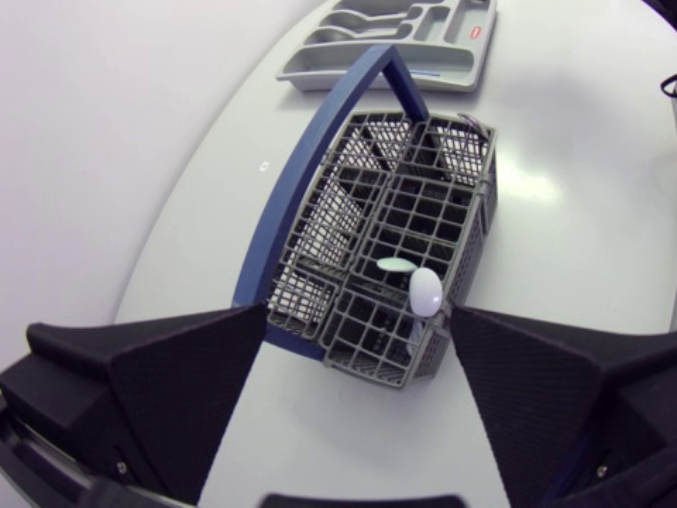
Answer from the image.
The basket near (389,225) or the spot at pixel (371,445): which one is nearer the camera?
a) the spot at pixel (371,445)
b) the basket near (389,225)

b) the basket near (389,225)

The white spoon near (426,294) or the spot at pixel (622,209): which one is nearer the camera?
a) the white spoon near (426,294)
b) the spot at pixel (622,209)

a) the white spoon near (426,294)

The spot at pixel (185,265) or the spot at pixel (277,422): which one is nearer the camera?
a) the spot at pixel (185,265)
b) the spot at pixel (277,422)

b) the spot at pixel (277,422)

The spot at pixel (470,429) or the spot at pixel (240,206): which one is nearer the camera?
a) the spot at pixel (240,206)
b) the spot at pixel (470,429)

b) the spot at pixel (470,429)

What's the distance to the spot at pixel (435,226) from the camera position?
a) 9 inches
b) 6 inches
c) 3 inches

a) 9 inches

